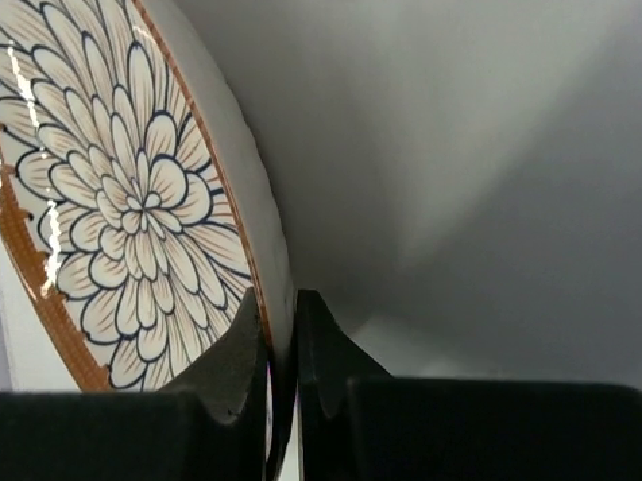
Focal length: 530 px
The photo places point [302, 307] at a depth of 13 cm.
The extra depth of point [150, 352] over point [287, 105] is 7 cm.
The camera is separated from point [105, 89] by 18 cm.
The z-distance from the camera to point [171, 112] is 17 cm.
